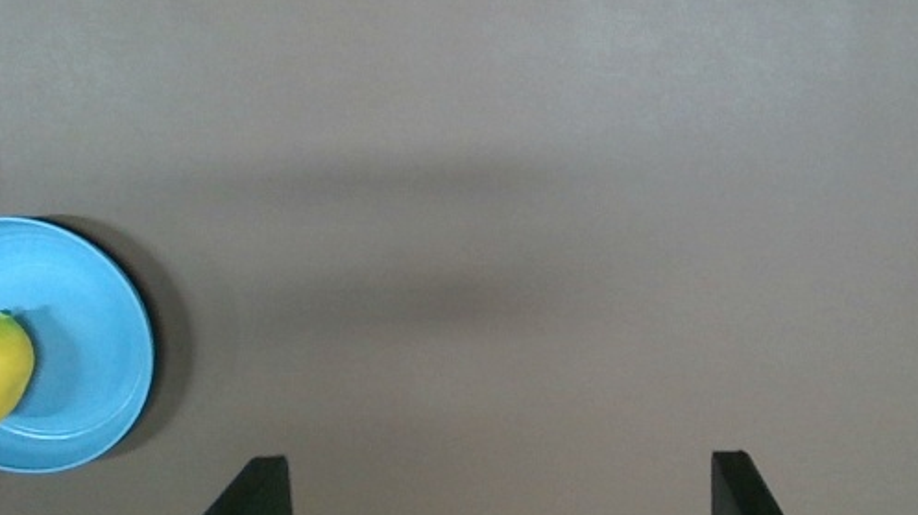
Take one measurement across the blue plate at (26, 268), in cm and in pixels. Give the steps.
True size ≈ 18.6 cm
Opposite edges: (54, 226), (54, 469)
Size in the image = 469 - 226 = 243 px
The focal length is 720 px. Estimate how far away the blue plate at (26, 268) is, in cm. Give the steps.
Depth = focal length × true size / size in the image = 720 × 18.6 / 243 = 55.1 cm
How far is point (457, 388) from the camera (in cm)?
54.2
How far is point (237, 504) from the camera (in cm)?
12.6
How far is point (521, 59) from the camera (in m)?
0.507
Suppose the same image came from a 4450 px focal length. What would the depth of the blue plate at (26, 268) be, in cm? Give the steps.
Depth = focal length × true size / size in the image = 4450 × 18.6 / 243 = 340.6 cm
